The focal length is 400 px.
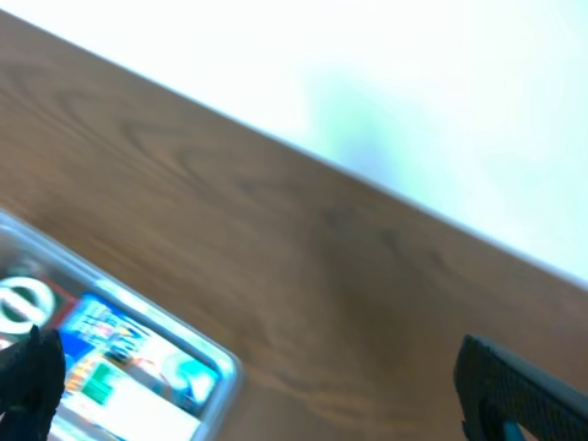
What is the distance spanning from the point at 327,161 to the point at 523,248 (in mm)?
332

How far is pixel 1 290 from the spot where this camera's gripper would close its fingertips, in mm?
403

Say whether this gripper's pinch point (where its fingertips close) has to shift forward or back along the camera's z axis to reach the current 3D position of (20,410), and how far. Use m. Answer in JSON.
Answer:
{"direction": "back", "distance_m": 0.017}

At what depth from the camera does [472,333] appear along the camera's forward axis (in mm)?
579

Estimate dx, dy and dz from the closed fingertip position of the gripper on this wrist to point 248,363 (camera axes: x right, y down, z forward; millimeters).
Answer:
(-47, 138, 384)

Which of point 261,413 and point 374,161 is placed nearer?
point 261,413

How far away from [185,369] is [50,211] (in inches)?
10.88

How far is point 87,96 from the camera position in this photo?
590 mm

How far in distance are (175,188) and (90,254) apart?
0.482ft

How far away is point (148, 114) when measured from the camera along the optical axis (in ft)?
1.981

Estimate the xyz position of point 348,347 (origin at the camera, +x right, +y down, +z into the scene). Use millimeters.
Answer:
(69, 164, 521)

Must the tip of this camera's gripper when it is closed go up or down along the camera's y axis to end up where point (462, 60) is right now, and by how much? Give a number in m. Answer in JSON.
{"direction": "up", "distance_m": 0.206}

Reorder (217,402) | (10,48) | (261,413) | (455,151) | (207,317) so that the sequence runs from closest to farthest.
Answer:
(217,402)
(261,413)
(207,317)
(455,151)
(10,48)

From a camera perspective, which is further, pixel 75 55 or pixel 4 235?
pixel 75 55

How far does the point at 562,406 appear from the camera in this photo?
0.221ft

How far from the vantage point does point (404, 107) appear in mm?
511

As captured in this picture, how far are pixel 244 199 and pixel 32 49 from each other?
1.407 feet

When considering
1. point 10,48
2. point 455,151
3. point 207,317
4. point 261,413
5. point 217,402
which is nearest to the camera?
point 217,402

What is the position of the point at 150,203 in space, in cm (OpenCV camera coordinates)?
(-20.0, -2.3, 53.7)

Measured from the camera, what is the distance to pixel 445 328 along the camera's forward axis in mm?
571

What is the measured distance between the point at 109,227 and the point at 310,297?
284mm

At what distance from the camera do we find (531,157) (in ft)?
1.677

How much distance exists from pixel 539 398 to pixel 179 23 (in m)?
0.570

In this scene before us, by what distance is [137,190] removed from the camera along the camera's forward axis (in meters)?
0.541

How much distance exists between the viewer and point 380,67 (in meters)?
0.479

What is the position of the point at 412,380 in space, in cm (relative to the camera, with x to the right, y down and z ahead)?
(15.0, 20.5, 52.4)

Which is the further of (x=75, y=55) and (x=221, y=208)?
(x=75, y=55)
